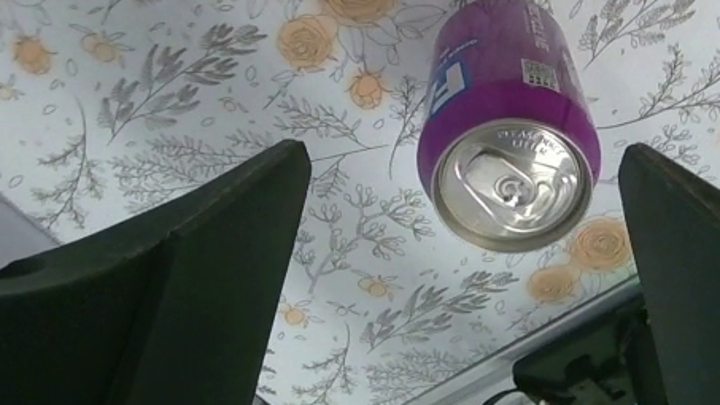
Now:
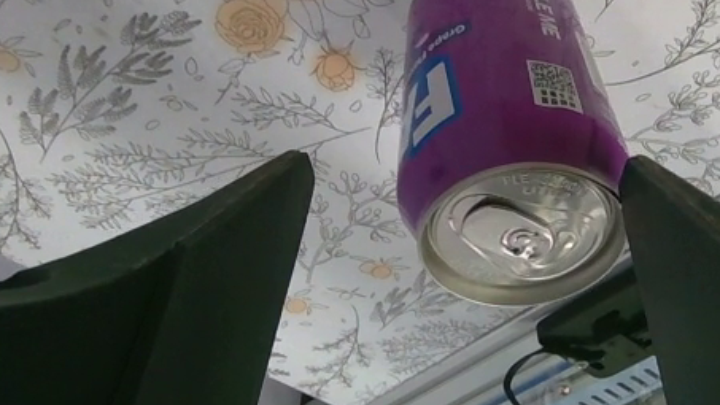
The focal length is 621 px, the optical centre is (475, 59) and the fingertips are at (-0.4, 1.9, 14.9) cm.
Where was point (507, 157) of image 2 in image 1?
[501, 113]
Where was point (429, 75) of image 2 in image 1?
[448, 71]
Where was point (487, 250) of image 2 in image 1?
[483, 195]
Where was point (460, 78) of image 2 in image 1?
[470, 68]
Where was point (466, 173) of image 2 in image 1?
[470, 126]
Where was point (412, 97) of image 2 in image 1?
[432, 87]
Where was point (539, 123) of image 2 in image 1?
[526, 92]
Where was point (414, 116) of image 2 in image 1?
[434, 97]
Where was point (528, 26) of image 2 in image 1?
[525, 40]
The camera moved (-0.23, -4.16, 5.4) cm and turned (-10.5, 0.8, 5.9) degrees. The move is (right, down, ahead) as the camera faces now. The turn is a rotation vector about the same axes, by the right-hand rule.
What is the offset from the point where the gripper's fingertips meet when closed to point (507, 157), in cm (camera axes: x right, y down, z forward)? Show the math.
Same point in image 1: (501, 113)
Lens distortion: small
With the camera's turn undone = (501, 113) rotated by (10.5, -0.8, -5.9) degrees = (492, -3)
Shift in y = -3 - 157 = -160 px
Pixels from centre = -3 - 59 = -62 px
Depth = (focal length * move down - pixels from centre * move ahead) / shift = (621 * (-4.16) - (-62) * 5.4) / (-160) = (-2583.36 - (-334.8)) / (-160) = -2248.56 / (-160) = 14.1 cm
Right of the camera = (x - centre x) * depth / focal length = (507 - 475) * 14.1 / 621 = 0.7 cm
Down from the camera = (y - centre y) * depth / focal length = (157 - 59) * 14.1 / 621 = 2.2 cm
From the fingertips = (right, down, depth) - fingertips = (0.7, 2.2, 14.1) - (-0.4, 1.9, 14.9) = (1.1, 0.3, -0.8) cm
Would the fingertips close on that exact spot? yes
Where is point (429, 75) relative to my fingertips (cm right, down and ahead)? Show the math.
Same point in image 1: (448, 71)
Lens distortion: small
With the camera's turn undone = (448, 71) rotated by (10.5, -0.8, -5.9) degrees = (434, -40)
Shift in y = -40 - 75 = -115 px
Pixels from centre = -40 - 59 = -99 px
Depth = (focal length * move down - pixels from centre * move ahead) / shift = (621 * (-4.16) - (-99) * 5.4) / (-115) = (-2583.36 - (-534.6)) / (-115) = -2048.76 / (-115) = 17.8 cm
Right of the camera = (x - centre x) * depth / focal length = (429 - 475) * 17.8 / 621 = -1.3 cm
Down from the camera = (y - centre y) * depth / focal length = (75 - 59) * 17.8 / 621 = 0.5 cm
From the fingertips = (right, down, depth) - fingertips = (-1.3, 0.5, 17.8) - (-0.4, 1.9, 14.9) = (-0.9, -1.4, 2.9) cm
Would the fingertips close on that exact spot? no
